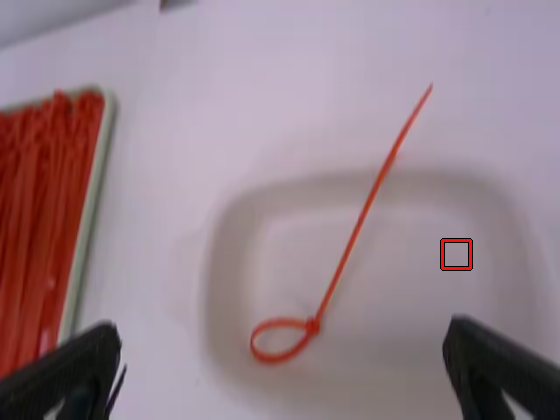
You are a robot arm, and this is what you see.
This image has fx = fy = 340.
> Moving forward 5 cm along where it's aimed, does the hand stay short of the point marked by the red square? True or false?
True
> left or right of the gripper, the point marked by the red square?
Right
